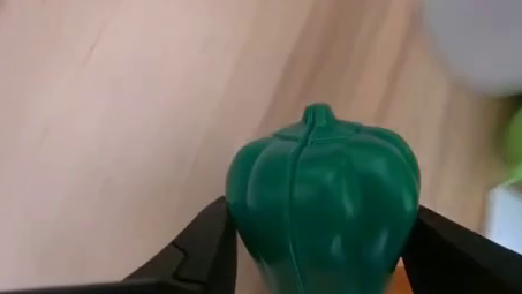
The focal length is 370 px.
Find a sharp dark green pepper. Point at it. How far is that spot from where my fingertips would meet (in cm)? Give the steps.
Where the fingertips would meet: pixel (322, 218), depth ≈ 10.9 cm
Sharp dark green pepper: pixel (322, 215), depth ≈ 8.1 cm
Forward = object depth - fingertip depth = 8.1 - 10.9 = -2.8 cm
Right of the fingertips ≈ -0.3 cm
Down from the fingertips ≈ -0.5 cm
Total distance = √(forward² + right² + down²) = √((-2.8)² + (-0.3)² + (-0.5)²) = 2.9 cm
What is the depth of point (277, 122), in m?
0.163
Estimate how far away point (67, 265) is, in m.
0.131
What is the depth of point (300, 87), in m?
0.168
